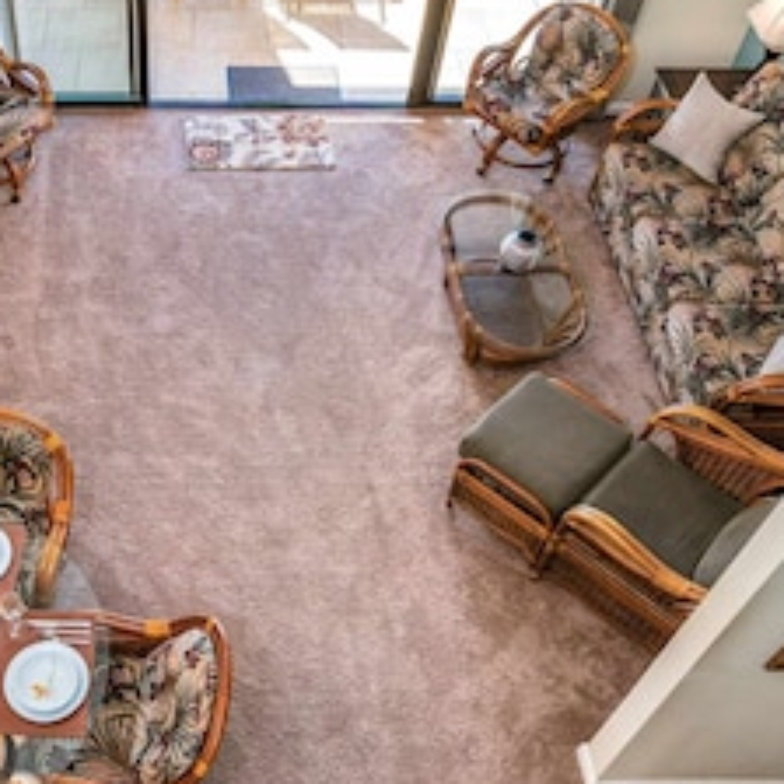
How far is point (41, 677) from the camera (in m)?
3.44
